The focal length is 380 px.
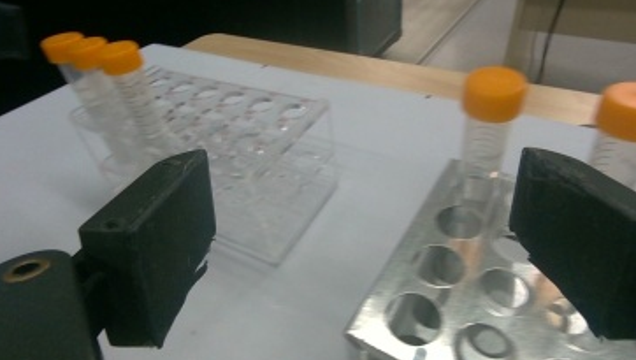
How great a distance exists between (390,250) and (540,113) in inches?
9.38

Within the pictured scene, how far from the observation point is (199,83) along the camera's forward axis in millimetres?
277

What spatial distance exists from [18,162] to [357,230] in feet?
1.03

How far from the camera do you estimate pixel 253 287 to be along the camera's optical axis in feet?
0.75

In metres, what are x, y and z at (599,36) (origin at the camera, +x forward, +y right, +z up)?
(1.181, 0.914, 0.468)

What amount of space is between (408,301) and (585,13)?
1437 millimetres

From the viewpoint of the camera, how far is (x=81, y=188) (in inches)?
12.38

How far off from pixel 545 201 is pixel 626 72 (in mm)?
2148

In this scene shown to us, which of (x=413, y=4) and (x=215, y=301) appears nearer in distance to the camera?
(x=215, y=301)

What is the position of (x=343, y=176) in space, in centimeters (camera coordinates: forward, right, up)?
(29.2, 2.0, 0.3)

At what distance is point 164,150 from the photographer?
22.3cm

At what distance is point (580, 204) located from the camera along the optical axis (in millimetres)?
74

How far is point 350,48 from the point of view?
4.992ft

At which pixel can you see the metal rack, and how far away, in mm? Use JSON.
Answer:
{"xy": [438, 315], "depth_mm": 124}

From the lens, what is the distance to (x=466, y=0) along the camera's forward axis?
2572 mm

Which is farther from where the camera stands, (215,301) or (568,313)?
(215,301)

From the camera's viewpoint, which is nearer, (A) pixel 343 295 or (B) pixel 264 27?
(A) pixel 343 295

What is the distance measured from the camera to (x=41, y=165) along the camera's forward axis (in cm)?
34.4
